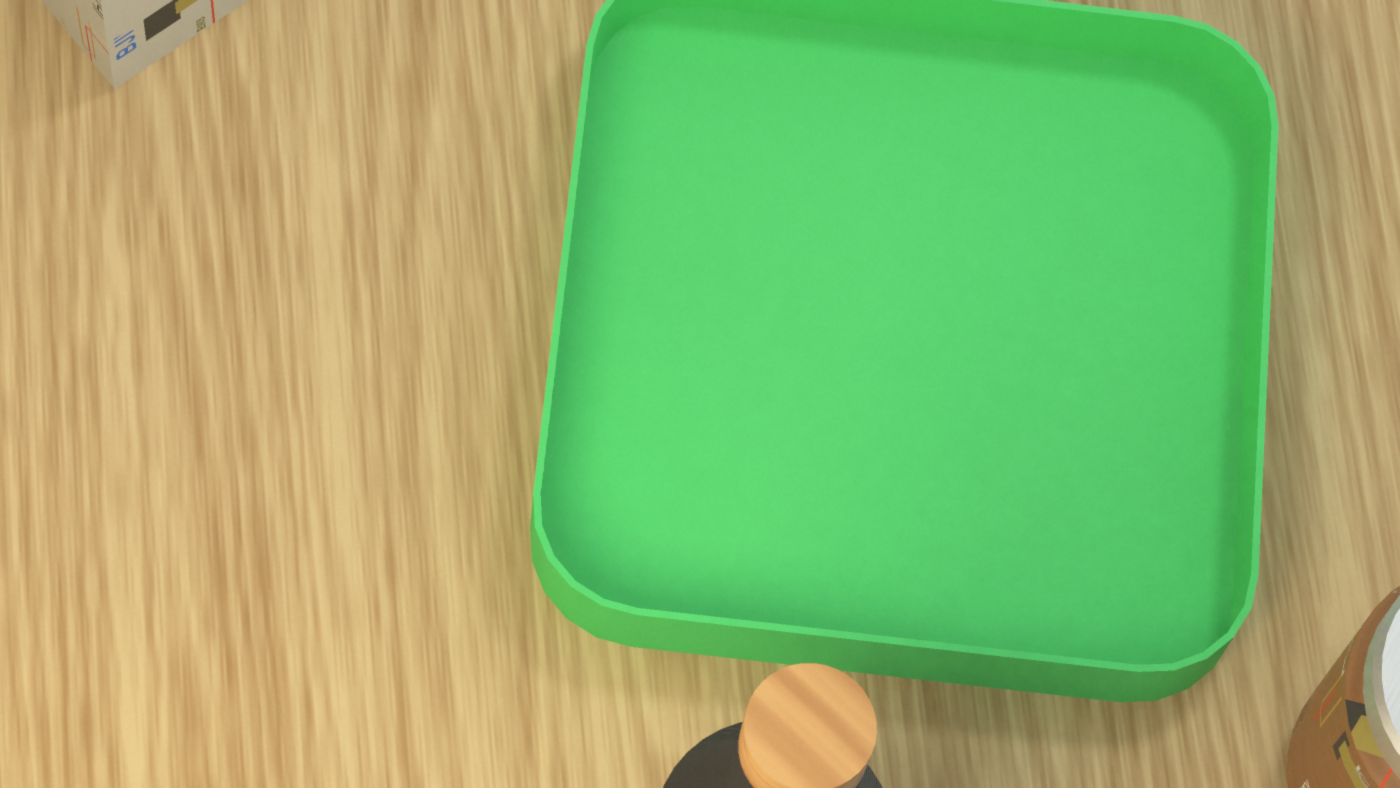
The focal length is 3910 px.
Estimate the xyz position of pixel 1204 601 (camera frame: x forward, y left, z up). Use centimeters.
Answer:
(114.2, -14.7, -6.1)

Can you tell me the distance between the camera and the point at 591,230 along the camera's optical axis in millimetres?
1172

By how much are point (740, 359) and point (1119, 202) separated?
12.8 cm

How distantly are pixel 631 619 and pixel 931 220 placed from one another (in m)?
0.165

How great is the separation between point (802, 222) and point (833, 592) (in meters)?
0.117

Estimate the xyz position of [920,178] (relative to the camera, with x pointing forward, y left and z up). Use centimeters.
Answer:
(118.6, -6.7, 6.5)

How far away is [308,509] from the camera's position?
113.6 cm

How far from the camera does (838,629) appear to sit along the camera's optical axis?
1131mm

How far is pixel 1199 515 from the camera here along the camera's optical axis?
3.779 feet

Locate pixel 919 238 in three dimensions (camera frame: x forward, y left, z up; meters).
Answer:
(1.178, -0.066, 0.047)

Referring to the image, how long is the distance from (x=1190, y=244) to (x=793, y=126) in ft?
0.411

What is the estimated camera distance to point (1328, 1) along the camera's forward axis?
1221 mm

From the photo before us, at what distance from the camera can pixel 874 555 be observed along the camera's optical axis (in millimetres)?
1140

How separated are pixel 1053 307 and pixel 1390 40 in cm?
14.5

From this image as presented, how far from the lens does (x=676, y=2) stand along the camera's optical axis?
119.8 centimetres

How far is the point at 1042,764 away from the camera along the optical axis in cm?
112.4

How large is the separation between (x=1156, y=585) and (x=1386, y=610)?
0.099 m

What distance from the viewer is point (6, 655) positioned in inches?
43.85
